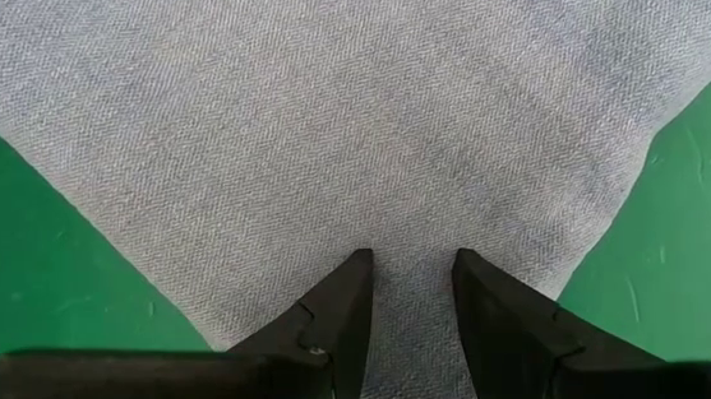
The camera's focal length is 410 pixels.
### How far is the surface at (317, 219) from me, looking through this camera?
approximately 112 mm

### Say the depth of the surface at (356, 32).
approximately 113 mm

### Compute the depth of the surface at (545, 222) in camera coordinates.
approximately 109 mm

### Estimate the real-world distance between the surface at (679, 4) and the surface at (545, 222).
approximately 67 mm

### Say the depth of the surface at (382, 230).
approximately 111 mm

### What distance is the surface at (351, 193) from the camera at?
approximately 112 mm

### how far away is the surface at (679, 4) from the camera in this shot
approximately 106 mm

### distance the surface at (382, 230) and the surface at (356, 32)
approximately 55 mm

